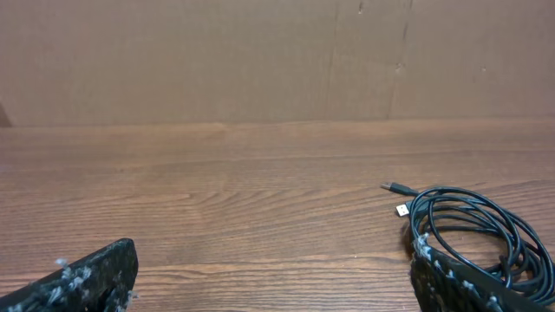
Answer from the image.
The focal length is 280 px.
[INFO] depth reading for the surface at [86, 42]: 53cm
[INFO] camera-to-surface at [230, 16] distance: 53cm
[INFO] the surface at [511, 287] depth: 25cm
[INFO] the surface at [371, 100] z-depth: 63cm
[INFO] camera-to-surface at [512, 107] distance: 66cm
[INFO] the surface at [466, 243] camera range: 32cm
